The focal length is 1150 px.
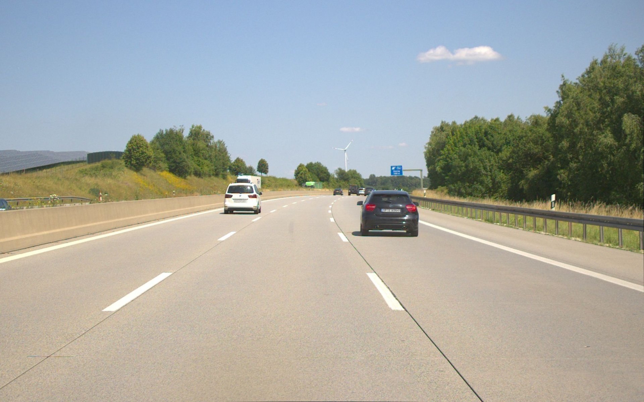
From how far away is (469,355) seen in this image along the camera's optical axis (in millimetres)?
10264

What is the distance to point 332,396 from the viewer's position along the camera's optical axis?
828cm

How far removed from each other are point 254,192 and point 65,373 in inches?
1982

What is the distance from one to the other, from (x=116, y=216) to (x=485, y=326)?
27306 mm

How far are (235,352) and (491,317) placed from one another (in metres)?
4.08

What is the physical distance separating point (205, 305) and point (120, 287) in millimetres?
2676

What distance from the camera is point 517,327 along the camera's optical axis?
12542mm

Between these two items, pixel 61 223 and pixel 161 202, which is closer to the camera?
pixel 61 223

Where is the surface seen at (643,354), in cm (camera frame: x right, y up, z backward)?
(294, -143, -1046)

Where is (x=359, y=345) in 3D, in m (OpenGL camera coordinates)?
(0.38, -1.40, -10.92)

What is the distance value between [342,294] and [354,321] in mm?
3070

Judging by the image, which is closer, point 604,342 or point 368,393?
point 368,393

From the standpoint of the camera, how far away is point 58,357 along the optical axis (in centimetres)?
992

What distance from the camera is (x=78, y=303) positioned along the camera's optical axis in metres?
14.5

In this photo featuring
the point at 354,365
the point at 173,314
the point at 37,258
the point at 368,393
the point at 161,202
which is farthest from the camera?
the point at 161,202

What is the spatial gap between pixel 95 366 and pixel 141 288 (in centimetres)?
706

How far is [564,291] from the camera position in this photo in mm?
16721

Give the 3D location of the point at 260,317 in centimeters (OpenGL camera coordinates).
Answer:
(-67, -137, -1315)

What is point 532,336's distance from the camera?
38.2 feet

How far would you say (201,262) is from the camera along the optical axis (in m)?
22.1

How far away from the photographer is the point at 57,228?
97.2 feet

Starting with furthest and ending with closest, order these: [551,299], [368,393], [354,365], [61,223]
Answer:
1. [61,223]
2. [551,299]
3. [354,365]
4. [368,393]

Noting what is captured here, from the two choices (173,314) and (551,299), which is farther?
(551,299)
